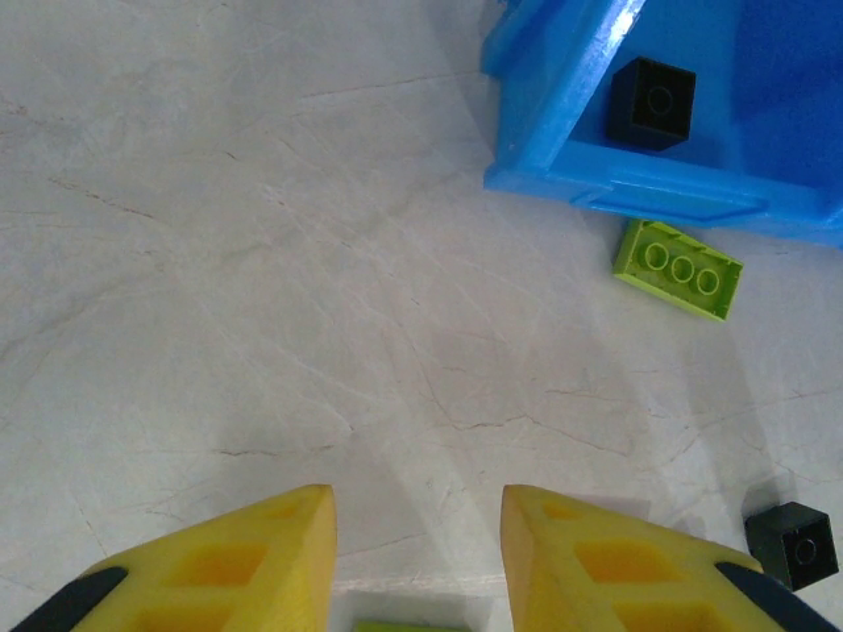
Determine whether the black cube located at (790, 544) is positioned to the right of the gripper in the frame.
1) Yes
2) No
1
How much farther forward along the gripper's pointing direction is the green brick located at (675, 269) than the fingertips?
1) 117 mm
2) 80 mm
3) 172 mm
3
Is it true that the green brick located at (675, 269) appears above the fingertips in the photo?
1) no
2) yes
2
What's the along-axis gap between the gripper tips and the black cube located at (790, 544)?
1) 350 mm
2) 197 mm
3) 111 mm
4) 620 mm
3
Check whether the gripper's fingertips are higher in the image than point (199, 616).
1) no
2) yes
2
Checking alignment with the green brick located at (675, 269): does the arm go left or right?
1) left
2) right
2
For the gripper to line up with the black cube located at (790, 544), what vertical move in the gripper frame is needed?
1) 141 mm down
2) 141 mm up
1
